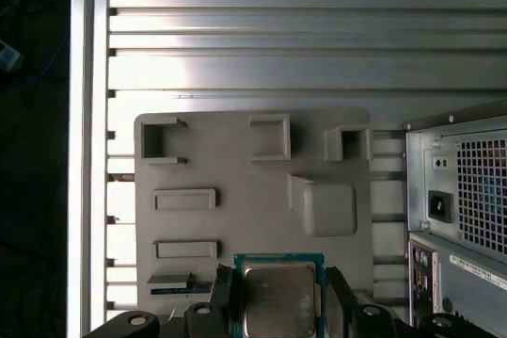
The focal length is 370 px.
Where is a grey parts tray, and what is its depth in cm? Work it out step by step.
Location: (232, 183)
Endpoints: (136, 214), (369, 208)
Apparent span = sqrt((369 - 136)^2 + (214 - 208)^2) = 233 px
True span: about 21.4 cm
Distance = focal length * true span / apparent span = 370 * 21.4 / 233 = 34.0 cm
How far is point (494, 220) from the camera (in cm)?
24.6
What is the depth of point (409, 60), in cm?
35.4
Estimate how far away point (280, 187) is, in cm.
34.2
